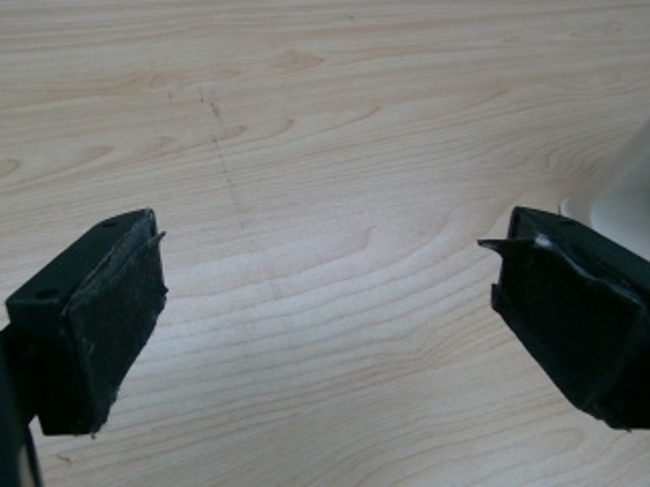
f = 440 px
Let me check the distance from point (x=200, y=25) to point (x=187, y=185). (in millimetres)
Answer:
166 mm
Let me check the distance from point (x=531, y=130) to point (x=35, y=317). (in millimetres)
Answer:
342 mm
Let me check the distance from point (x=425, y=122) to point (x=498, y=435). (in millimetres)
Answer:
207 mm
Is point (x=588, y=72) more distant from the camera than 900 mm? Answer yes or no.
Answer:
No
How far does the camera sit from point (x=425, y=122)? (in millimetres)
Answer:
317 mm
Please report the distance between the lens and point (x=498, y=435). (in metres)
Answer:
0.203 m
